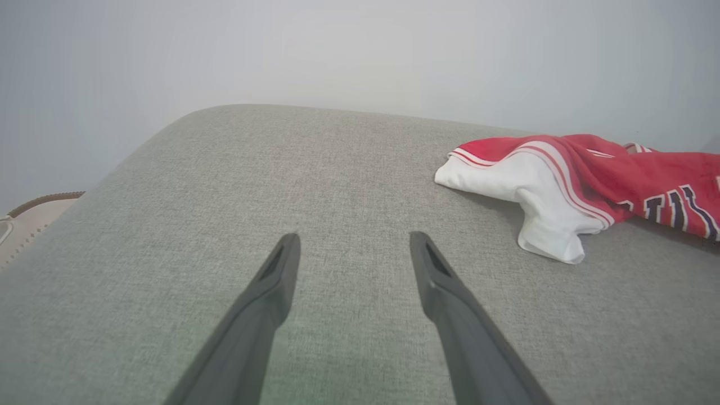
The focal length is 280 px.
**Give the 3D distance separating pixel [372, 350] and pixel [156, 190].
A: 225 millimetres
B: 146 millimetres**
A

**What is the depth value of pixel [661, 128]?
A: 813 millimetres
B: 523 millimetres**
B

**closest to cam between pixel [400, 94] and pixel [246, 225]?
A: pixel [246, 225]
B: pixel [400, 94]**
A

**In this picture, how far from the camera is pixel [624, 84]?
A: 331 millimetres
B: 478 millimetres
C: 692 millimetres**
B

